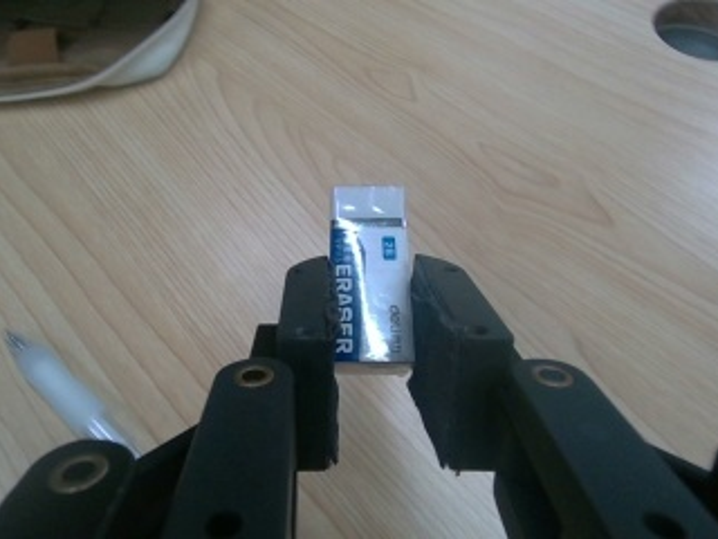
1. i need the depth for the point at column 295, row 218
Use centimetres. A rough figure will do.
~20 centimetres.
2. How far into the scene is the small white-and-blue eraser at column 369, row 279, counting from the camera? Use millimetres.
~93 millimetres.
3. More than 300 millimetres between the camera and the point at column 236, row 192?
No.
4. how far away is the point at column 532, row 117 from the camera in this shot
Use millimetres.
~221 millimetres.
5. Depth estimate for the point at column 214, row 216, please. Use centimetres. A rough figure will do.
~20 centimetres.
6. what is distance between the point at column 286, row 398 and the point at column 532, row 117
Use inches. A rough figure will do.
~8 inches.
